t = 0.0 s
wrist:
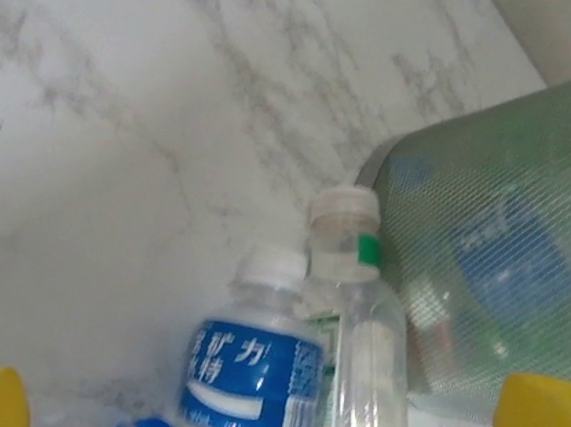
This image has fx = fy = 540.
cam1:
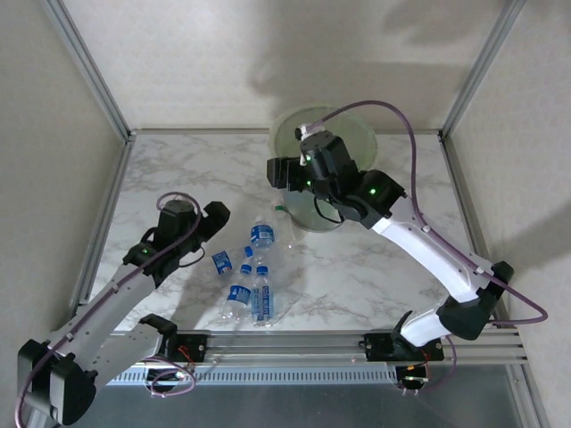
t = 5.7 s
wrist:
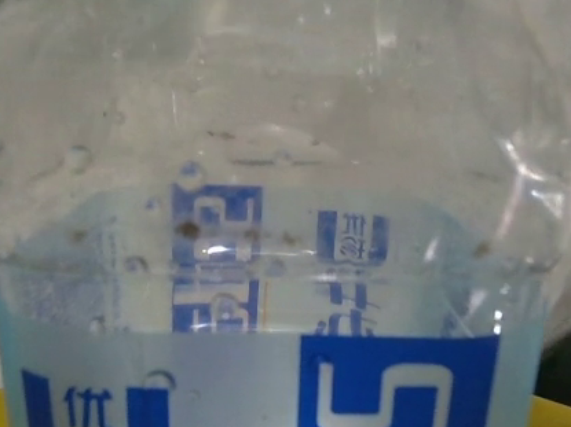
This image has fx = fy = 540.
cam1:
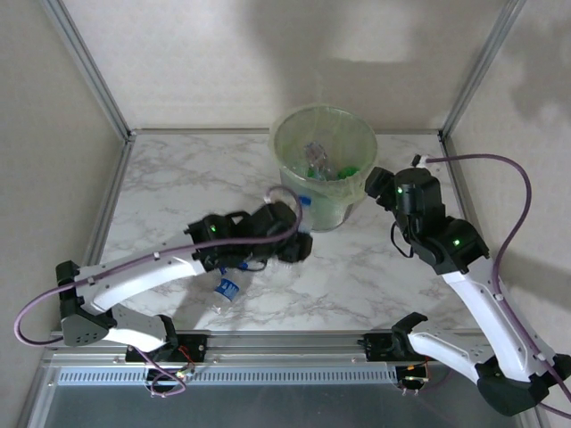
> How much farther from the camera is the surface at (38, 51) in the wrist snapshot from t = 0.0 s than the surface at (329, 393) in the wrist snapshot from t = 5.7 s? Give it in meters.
0.196m
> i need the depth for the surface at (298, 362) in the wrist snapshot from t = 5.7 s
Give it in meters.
approx. 0.035m
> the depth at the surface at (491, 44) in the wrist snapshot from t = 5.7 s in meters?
approx. 0.444m
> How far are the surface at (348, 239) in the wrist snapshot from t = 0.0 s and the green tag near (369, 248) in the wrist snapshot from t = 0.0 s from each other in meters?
approx. 0.013m
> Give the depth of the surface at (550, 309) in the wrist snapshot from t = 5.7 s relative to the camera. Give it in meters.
approx. 0.438m
